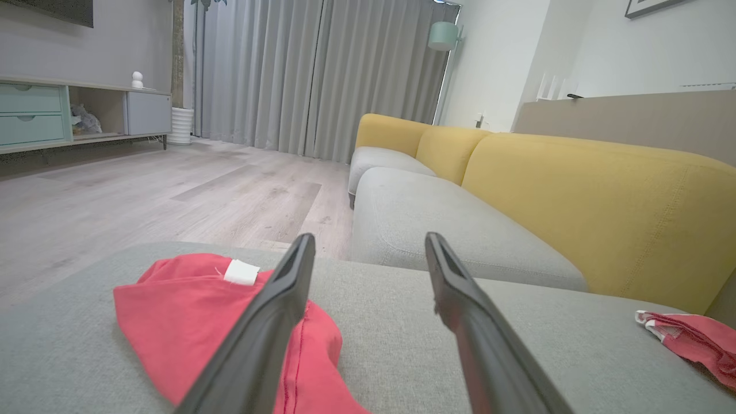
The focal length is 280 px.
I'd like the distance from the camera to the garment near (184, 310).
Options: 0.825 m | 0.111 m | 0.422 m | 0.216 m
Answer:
0.216 m
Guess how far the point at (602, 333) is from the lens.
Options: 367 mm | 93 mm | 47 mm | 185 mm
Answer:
367 mm
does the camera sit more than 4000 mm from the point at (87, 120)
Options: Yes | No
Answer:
No
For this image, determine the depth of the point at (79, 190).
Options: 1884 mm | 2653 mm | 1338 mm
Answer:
1338 mm
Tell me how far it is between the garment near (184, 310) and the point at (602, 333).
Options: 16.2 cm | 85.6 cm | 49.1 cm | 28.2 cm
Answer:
49.1 cm
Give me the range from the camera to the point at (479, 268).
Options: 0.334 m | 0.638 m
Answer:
0.638 m
